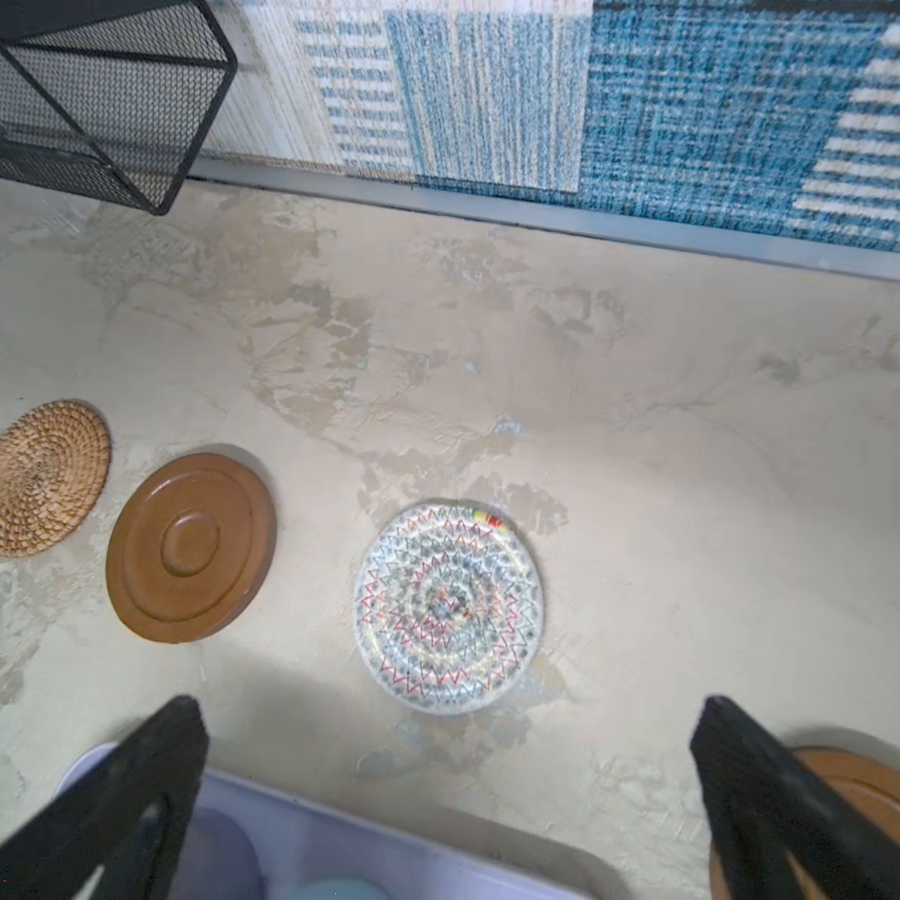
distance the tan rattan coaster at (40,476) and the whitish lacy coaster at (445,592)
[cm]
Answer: 30.2 cm
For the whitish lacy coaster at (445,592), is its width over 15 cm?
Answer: no
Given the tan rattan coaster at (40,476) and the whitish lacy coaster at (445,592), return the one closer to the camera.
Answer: the whitish lacy coaster
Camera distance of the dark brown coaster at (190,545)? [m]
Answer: 0.320 m
